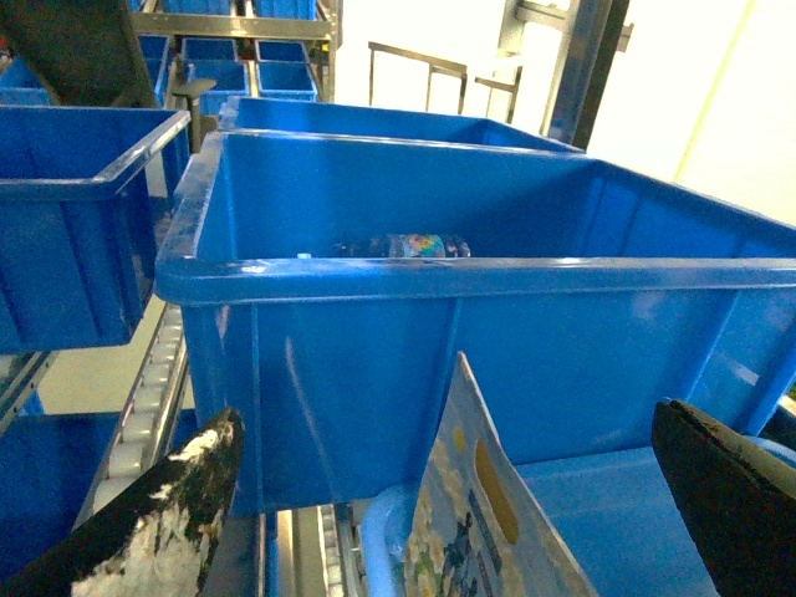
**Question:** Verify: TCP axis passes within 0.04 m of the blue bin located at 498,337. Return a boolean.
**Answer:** false

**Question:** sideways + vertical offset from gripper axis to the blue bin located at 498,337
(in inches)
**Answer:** right by 1.6 in, down by 3.3 in

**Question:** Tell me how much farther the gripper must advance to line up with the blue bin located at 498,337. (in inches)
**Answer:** 6.0 in

